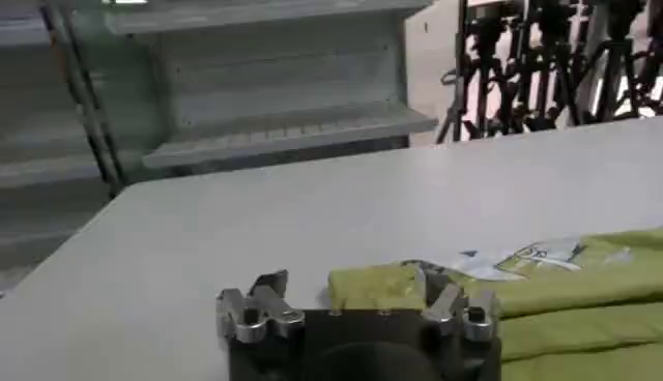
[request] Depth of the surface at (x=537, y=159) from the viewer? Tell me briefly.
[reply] The camera is 0.53 m from the surface at (x=537, y=159).
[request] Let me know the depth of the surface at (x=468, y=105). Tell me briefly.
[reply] Depth: 1.29 m.
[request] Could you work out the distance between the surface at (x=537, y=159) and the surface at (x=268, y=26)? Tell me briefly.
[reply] I get 1.05 m.
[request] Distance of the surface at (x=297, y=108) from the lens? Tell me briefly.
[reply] That's 1.36 m.
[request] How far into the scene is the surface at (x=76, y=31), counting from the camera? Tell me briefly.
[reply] Approximately 0.78 m.
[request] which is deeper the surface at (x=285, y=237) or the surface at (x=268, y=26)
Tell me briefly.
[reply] The surface at (x=268, y=26) is further.
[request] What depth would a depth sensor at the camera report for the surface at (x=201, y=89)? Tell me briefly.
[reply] It's roughly 1.28 m from the lens.
